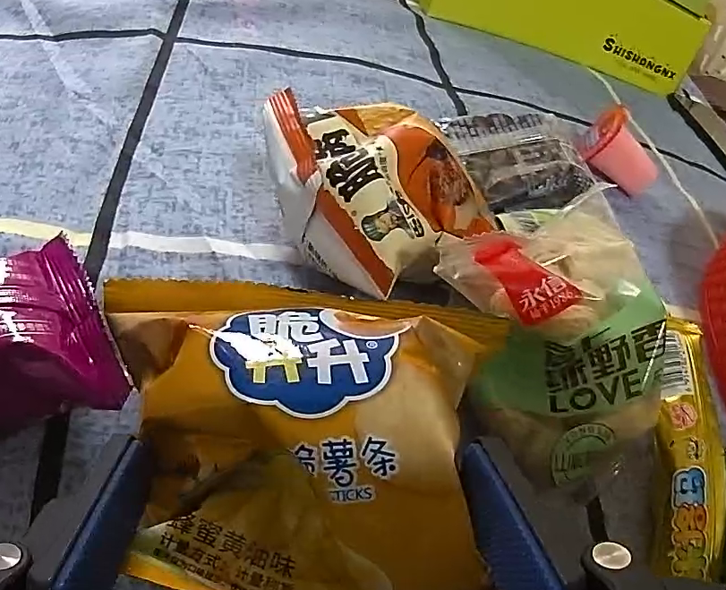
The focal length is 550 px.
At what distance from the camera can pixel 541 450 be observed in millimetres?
144

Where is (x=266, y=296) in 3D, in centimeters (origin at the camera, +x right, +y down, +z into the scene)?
(-2.1, 0.0, 12.0)

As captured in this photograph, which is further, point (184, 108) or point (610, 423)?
point (184, 108)

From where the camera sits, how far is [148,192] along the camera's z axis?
19.1 cm

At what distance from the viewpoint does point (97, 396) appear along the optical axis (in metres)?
0.121

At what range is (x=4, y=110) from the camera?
7.85 inches

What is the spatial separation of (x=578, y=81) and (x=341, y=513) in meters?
0.406

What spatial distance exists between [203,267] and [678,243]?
0.259 metres

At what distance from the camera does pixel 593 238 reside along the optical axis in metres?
0.159

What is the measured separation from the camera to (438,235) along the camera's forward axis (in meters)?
0.156

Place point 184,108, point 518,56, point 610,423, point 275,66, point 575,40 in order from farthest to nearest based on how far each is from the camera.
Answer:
1. point 575,40
2. point 518,56
3. point 275,66
4. point 184,108
5. point 610,423

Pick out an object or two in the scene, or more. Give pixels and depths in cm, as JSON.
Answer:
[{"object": "yellow potato-stick bag", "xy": [303, 447], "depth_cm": 10.0}]

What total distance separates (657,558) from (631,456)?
4.1 cm

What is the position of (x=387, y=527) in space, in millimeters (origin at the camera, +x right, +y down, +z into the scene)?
(5, 45, 100)

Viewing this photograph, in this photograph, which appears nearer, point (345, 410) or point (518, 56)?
point (345, 410)

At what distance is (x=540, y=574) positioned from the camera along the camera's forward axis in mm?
72

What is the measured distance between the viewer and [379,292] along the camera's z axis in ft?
0.463

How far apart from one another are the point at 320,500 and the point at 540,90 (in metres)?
0.339
